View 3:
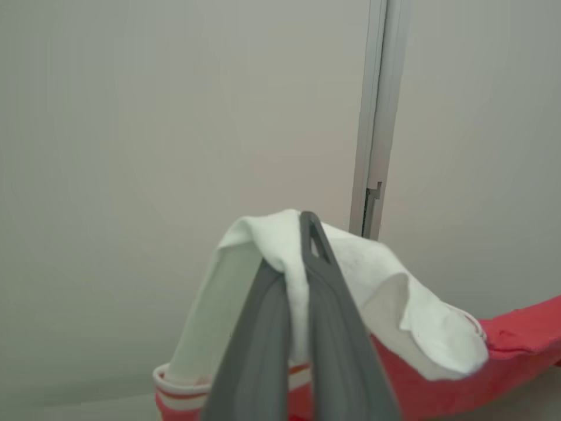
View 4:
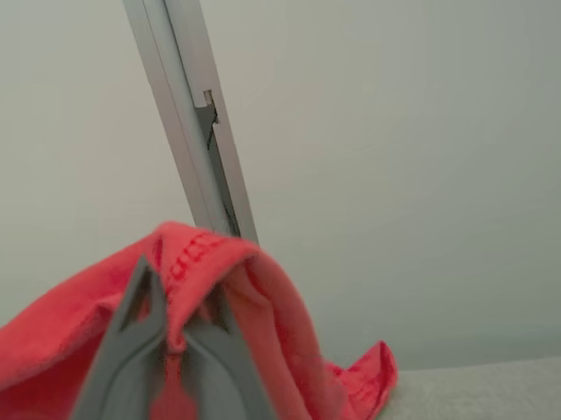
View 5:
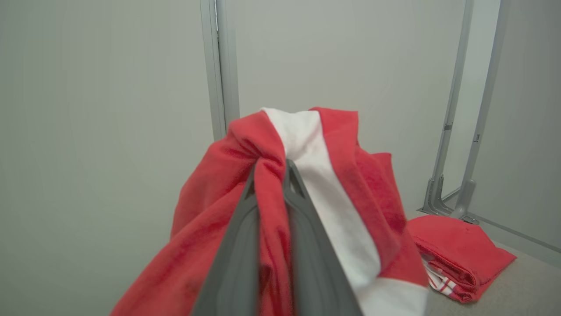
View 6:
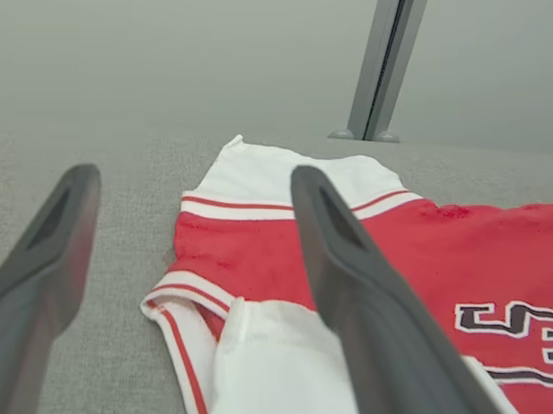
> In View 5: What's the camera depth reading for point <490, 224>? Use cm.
approximately 75.0 cm
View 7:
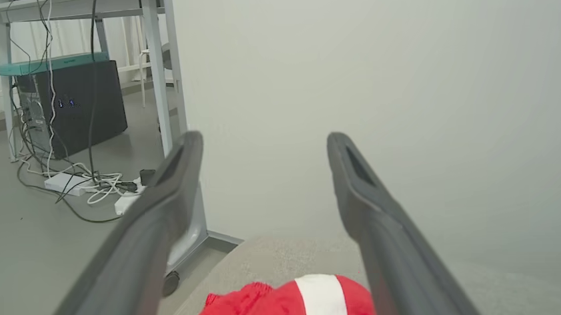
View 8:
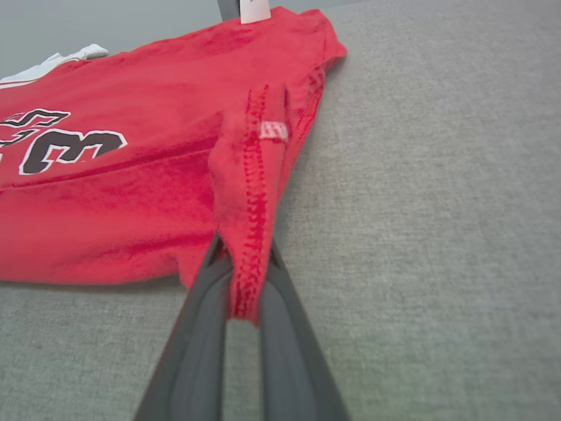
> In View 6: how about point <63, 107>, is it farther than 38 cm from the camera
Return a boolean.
true
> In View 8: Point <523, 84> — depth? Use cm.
approximately 17.0 cm
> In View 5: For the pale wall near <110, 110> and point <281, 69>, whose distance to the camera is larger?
point <281, 69>
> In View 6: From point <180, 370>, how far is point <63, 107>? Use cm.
approximately 58.7 cm
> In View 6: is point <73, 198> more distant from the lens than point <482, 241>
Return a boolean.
false
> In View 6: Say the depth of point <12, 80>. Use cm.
approximately 66.2 cm
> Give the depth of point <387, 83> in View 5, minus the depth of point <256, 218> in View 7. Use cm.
-15.5 cm
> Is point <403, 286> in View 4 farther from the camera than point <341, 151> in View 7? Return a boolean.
true
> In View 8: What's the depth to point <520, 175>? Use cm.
approximately 13.5 cm
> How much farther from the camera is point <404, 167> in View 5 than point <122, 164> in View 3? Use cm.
46.5 cm
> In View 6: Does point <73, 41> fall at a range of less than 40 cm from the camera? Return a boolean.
false
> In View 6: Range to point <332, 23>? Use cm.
approximately 67.4 cm
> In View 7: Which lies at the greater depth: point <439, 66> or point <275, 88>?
point <275, 88>
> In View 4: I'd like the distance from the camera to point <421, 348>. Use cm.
approximately 57.8 cm
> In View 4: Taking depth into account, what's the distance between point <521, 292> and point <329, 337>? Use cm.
approximately 20.7 cm
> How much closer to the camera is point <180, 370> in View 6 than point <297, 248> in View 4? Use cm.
30.5 cm
